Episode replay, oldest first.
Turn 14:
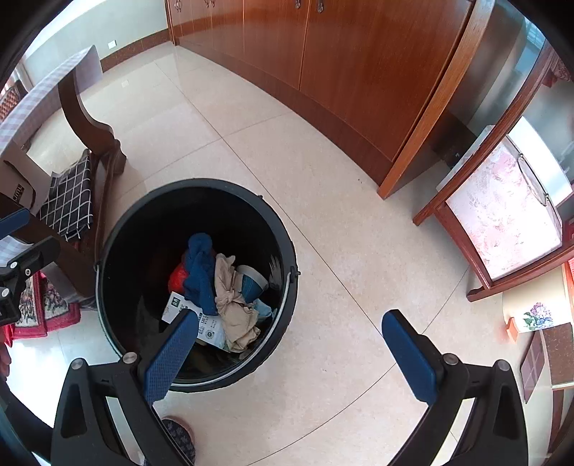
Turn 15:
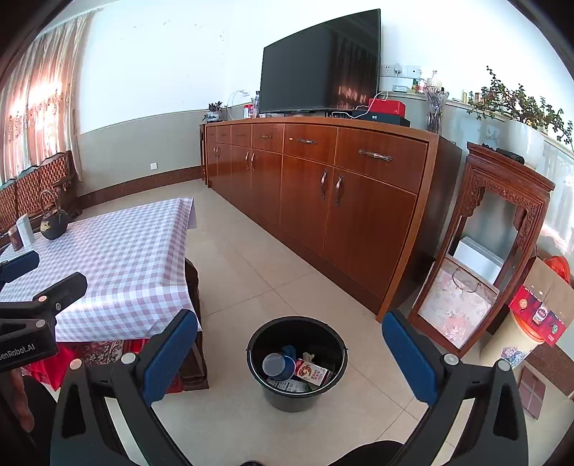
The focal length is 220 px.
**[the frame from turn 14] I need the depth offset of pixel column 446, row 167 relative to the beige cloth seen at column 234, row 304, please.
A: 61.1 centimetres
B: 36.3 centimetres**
B

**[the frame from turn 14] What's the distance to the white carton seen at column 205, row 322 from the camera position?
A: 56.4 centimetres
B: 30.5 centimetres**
B

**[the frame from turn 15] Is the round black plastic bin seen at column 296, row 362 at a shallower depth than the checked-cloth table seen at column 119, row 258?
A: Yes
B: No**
B

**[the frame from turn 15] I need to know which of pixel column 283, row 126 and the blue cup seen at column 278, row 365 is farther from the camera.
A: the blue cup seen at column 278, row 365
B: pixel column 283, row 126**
B

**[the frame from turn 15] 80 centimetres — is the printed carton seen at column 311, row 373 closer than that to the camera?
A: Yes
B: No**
A

